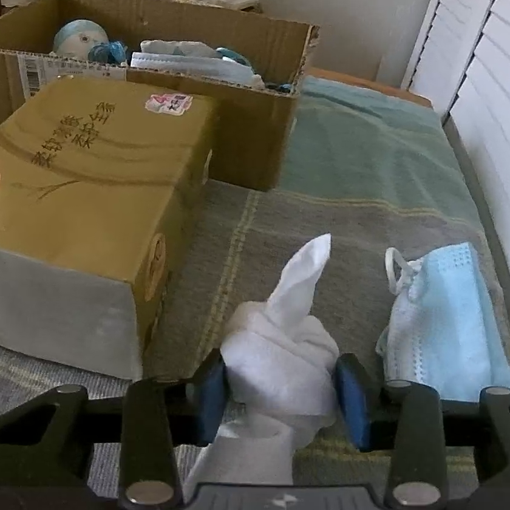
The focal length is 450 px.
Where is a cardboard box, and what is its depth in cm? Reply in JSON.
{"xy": [4, 58], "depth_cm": 21.2}
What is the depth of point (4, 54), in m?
0.211
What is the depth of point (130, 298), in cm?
12.8
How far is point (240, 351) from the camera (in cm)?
12.2
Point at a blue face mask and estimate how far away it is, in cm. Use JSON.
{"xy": [443, 340], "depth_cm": 16.2}
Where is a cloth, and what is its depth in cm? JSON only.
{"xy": [372, 176], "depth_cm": 29.1}
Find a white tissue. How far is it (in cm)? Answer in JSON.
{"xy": [281, 354], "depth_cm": 12.2}
